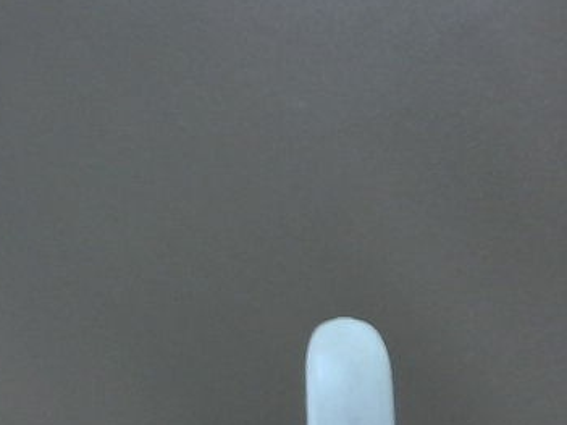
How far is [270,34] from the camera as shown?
266 mm

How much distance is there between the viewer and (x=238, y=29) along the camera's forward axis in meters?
0.268

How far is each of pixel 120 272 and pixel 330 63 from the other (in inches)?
4.25

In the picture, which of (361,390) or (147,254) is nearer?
(361,390)

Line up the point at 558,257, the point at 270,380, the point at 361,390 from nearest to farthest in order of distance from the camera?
the point at 361,390 < the point at 558,257 < the point at 270,380

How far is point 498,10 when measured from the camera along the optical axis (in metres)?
0.248

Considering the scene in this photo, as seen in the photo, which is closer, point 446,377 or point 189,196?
point 446,377

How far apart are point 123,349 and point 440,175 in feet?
0.427

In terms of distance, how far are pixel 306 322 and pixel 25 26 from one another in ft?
0.514

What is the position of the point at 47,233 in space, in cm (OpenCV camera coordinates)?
(-8.9, 0.8, 28.4)

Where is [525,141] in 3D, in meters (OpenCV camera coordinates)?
(0.080, -0.023, 0.245)

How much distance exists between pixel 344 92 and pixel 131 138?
3.19 inches

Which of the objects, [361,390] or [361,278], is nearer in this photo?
[361,390]

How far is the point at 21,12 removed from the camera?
0.288 meters

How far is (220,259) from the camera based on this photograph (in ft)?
0.880

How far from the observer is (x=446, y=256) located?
251 mm

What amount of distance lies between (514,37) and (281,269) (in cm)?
11.1

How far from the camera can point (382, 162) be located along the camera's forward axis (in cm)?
25.6

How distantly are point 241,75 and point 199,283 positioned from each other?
0.077 m

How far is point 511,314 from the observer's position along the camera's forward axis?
0.246m

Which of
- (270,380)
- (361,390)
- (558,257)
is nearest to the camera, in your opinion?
(361,390)

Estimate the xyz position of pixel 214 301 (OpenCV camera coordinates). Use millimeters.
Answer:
(-25, 32, 268)

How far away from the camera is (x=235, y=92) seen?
10.56 inches
